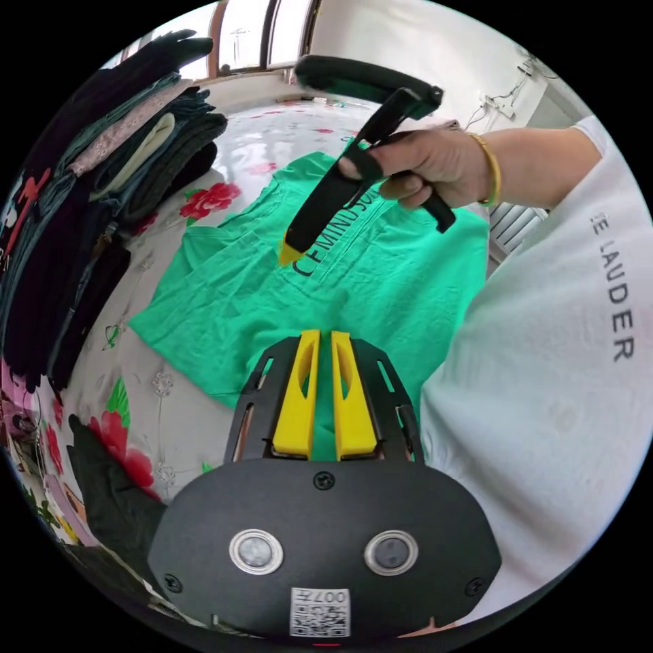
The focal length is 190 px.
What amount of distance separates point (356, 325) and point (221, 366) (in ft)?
0.603

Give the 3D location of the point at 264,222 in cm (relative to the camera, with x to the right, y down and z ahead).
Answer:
(-12.0, -20.6, 31.3)

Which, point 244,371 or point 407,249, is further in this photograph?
point 407,249

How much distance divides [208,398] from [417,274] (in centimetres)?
36.3

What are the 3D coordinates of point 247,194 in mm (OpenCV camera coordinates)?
(-186, -317, 353)

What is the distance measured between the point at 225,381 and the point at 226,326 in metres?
0.074

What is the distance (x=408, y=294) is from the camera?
276 mm

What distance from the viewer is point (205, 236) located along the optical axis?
269 millimetres

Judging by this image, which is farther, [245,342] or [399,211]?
[399,211]

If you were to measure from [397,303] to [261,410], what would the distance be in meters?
0.248

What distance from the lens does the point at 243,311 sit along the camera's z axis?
248mm

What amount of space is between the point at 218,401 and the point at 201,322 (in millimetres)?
111

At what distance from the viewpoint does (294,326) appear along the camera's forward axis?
0.248 m

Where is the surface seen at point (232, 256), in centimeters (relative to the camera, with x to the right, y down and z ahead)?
(-15.7, -12.5, 27.8)

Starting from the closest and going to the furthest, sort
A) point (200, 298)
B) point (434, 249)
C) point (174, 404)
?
point (174, 404), point (200, 298), point (434, 249)

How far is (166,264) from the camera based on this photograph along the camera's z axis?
0.894 feet

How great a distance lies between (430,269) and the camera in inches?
11.71

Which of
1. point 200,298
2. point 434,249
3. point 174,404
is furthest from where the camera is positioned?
point 434,249

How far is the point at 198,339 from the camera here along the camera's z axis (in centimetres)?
22.6

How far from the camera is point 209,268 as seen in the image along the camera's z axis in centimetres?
26.0

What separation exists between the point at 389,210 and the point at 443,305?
0.232 meters

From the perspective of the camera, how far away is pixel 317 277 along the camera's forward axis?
0.919ft
